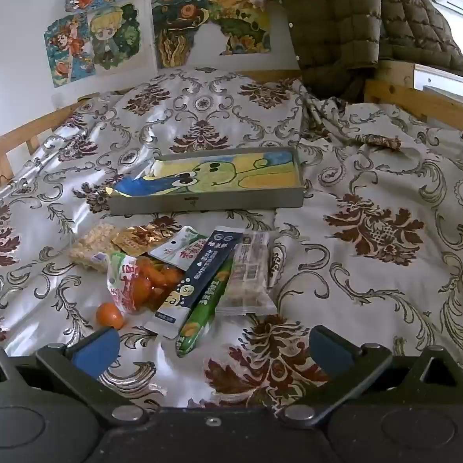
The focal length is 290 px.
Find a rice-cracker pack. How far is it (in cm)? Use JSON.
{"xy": [95, 244], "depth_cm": 39.9}
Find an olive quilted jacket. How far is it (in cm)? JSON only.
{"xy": [340, 30], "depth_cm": 64.0}
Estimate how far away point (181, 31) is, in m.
1.026
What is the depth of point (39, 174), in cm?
60.1
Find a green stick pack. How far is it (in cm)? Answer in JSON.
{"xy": [205, 311], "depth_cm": 29.6}
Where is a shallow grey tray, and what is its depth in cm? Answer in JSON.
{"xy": [211, 204], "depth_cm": 47.8}
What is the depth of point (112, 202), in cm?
50.9
